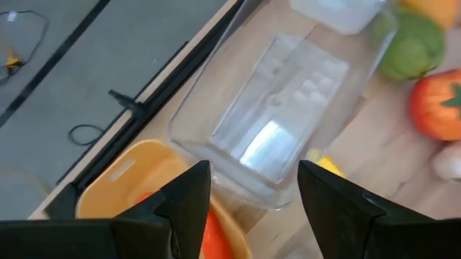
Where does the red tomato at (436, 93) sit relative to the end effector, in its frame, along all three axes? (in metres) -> Right 0.217 m / up 0.008 m / forward 0.162 m
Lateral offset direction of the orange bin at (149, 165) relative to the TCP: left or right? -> Left
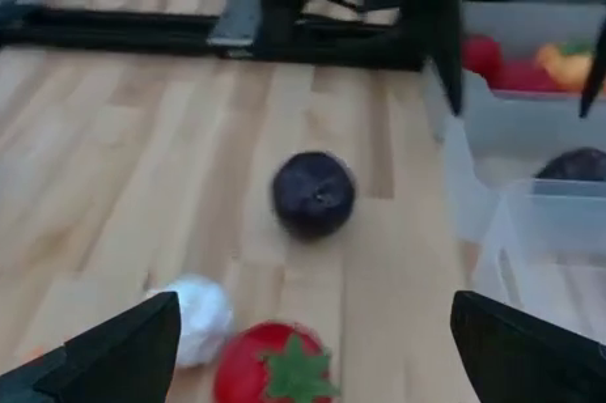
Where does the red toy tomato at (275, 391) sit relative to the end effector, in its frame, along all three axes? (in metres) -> Left 0.011 m / down 0.086 m / forward 0.074 m
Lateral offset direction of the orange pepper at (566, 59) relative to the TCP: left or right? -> Right
